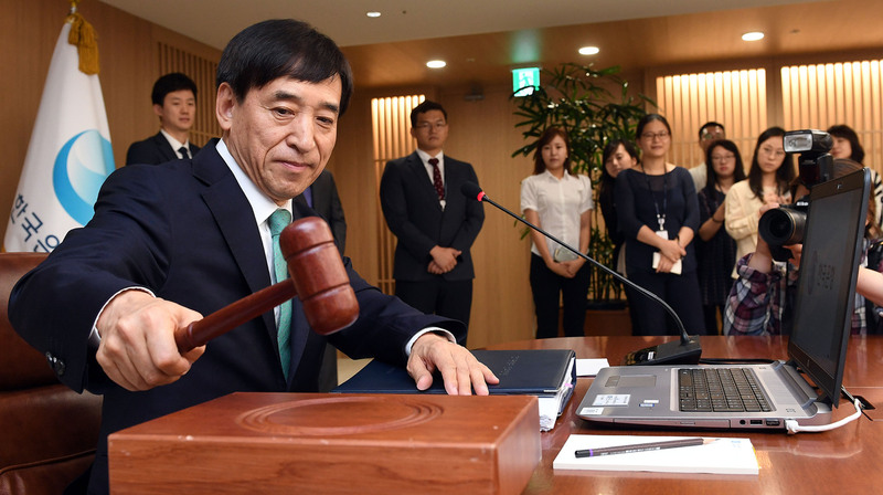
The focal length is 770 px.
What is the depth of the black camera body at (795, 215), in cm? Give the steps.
Edges: (815, 129), (777, 261)
True size ≈ 29.5 cm
Size in pixels = sqrt((815 - 777)^2 + (261 - 129)^2) = 137 px
Distance from the camera = focal length * true size / size in pixels = 770 * 29.5 / 137 = 165.8 cm
